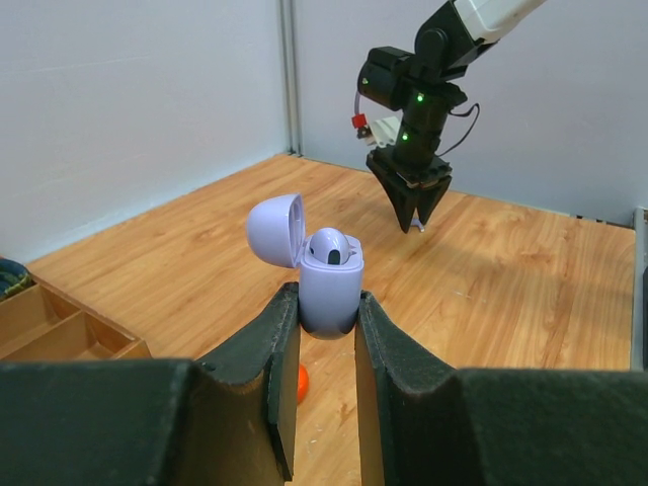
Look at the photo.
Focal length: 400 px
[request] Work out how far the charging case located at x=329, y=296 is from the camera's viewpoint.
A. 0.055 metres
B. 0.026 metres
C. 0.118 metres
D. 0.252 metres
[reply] C. 0.118 metres
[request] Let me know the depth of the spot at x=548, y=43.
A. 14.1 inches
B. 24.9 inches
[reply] B. 24.9 inches
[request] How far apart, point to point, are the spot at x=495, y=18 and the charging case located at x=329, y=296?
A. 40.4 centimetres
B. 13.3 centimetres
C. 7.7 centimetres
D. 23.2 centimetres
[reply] A. 40.4 centimetres
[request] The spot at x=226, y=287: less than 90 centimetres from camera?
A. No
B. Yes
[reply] B. Yes
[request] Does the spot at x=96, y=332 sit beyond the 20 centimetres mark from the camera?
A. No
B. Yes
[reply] B. Yes
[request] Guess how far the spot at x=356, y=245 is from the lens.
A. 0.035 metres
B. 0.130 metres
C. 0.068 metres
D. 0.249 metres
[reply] B. 0.130 metres
